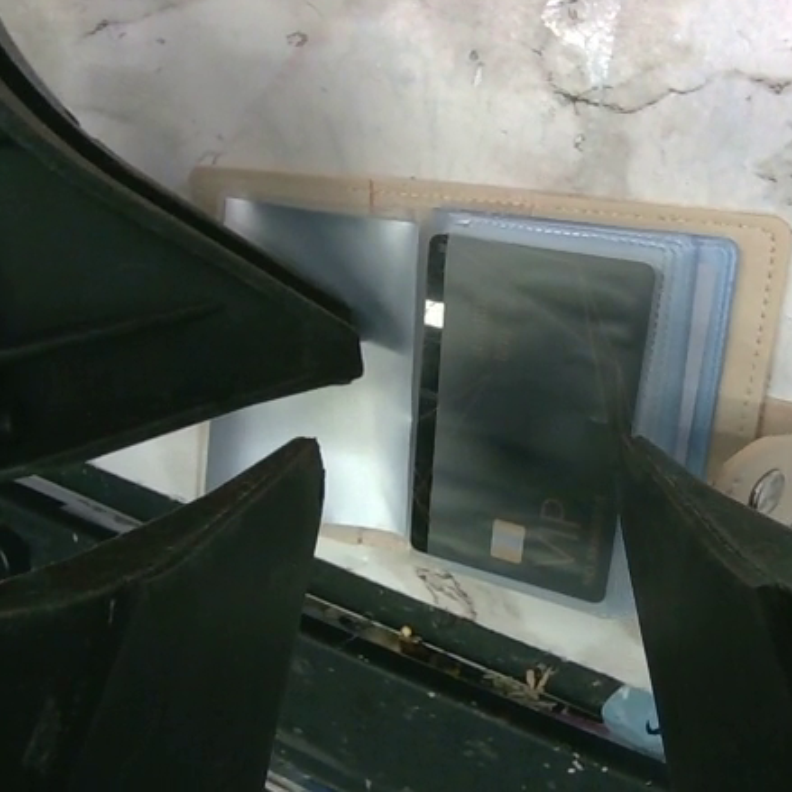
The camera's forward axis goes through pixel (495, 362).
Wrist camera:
Input: What translation vector, in cm, points from the camera to the black card? Axes: x right, y down, z forward.
Output: 1.0, -0.7, 16.6
